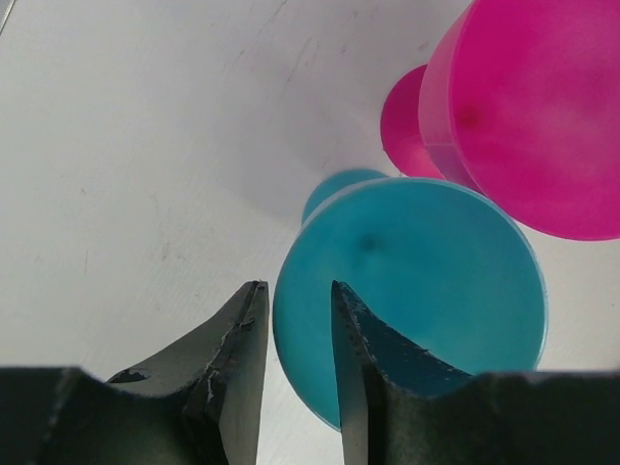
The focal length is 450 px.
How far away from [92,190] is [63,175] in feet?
0.074

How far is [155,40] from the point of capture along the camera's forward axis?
28.7cm

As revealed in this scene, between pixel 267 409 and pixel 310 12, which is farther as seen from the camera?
pixel 267 409

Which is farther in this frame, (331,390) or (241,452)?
(331,390)

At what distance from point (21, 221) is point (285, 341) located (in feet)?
0.869

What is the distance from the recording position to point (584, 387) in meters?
0.032

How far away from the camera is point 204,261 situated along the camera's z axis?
12.15 inches

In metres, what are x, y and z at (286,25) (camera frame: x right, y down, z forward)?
(-0.015, -0.132, 0.283)

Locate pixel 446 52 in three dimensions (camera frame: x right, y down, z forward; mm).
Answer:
(39, -52, 128)

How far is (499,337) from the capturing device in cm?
14.8

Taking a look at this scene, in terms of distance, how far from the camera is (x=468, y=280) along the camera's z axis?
0.161m

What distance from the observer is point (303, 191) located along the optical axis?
299 mm

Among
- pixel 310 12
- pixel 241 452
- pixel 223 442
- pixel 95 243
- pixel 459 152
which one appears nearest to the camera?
pixel 223 442

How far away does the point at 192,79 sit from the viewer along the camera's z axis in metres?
0.290

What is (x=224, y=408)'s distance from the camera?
69 mm

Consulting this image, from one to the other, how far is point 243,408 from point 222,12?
264mm

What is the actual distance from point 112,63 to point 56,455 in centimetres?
31.0
